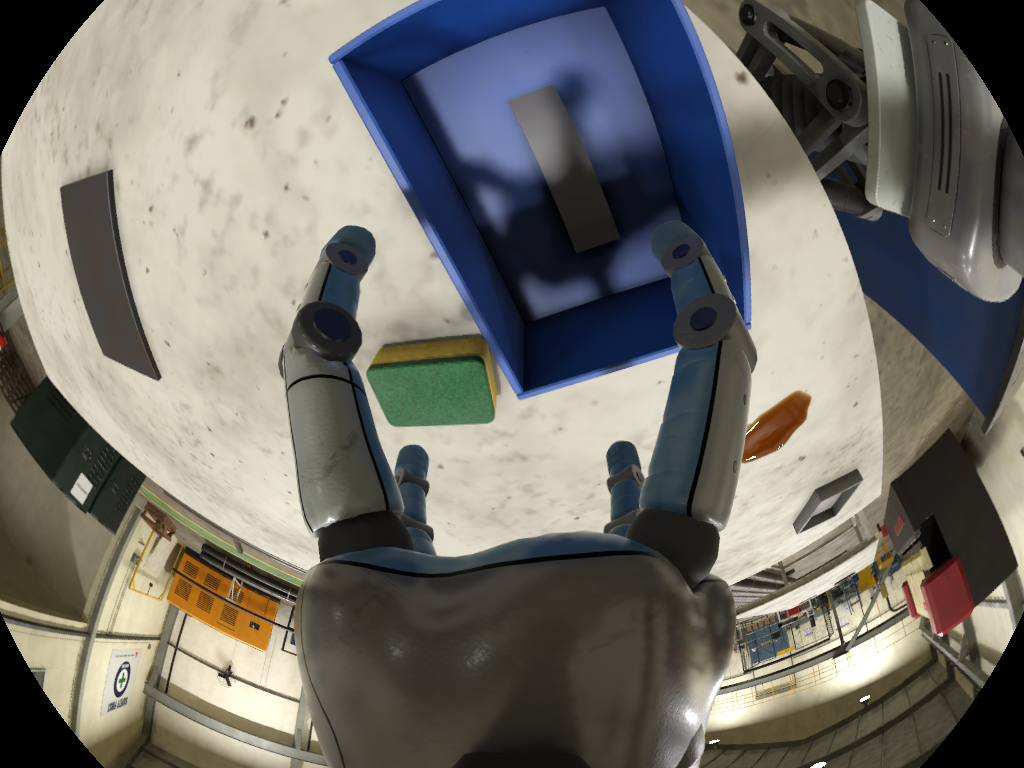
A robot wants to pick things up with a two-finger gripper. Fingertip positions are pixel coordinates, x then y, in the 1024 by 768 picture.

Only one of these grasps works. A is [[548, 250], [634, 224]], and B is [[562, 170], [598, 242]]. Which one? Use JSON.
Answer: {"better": "A", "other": "finger_hits_object"}

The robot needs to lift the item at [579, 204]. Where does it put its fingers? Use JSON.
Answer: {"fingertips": [[541, 220], [620, 195]]}

